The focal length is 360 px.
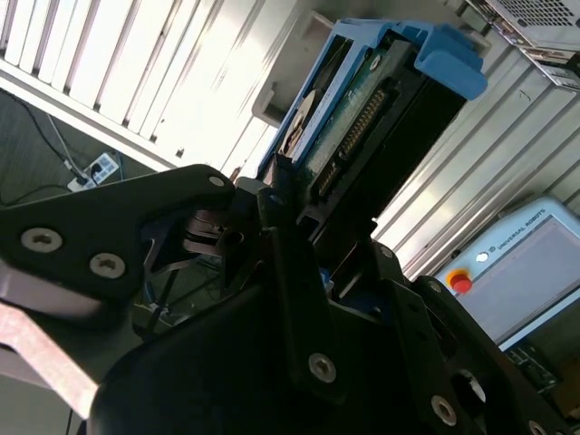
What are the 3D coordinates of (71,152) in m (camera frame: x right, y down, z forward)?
(-0.836, -0.243, 1.373)

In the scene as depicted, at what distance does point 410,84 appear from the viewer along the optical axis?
0.10m

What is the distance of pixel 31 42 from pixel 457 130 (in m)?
0.55

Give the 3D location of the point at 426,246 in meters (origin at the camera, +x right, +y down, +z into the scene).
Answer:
(0.222, 0.050, 0.578)

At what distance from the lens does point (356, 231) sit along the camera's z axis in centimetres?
12.2

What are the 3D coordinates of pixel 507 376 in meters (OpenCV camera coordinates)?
(0.055, 0.041, 0.090)

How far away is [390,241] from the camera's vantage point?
571 millimetres

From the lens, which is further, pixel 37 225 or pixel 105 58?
pixel 105 58

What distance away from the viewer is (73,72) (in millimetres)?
450

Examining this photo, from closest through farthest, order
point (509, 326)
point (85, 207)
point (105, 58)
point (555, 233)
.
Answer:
point (85, 207)
point (105, 58)
point (555, 233)
point (509, 326)

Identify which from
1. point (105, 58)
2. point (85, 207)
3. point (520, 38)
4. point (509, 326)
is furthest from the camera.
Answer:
point (509, 326)

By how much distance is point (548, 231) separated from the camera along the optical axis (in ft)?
1.72

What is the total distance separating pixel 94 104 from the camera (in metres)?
0.47

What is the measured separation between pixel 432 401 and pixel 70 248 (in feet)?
0.25

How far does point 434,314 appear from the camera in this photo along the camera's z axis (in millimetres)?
110

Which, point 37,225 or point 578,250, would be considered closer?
point 37,225

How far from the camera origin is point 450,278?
0.55 meters

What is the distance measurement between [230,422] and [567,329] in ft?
7.49

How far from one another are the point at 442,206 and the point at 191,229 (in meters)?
0.51

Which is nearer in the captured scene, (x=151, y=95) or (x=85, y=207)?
(x=85, y=207)

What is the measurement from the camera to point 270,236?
0.10 m

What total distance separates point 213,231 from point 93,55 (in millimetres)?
444

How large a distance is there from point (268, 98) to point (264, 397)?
0.40 m
